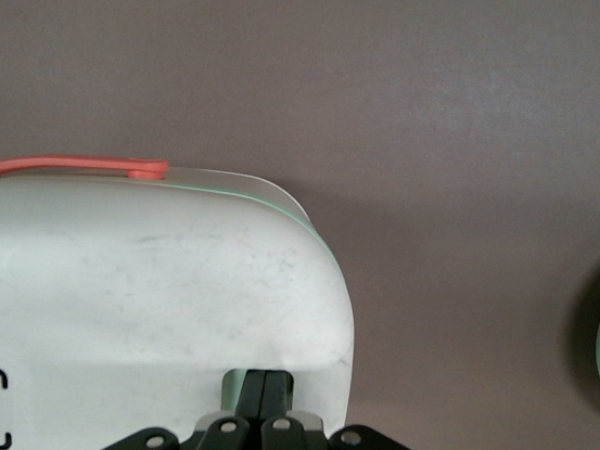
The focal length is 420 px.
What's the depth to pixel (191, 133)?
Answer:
313 millimetres.
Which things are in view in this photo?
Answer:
A white rounded case-like object with a red strip on top, a black gripper, a plain brownish-grey surface and part of something at the right edge are in view.
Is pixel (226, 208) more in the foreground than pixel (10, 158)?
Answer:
Yes.
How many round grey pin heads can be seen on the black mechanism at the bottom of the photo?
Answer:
There are four round grey pin heads.
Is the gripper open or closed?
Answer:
It is closed.
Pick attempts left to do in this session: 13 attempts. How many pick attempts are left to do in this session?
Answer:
There are 13 attempts left to do.
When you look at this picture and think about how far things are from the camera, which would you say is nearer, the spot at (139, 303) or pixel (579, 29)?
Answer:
The spot at (139, 303).
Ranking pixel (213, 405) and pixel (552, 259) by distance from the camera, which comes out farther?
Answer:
Pixel (552, 259).
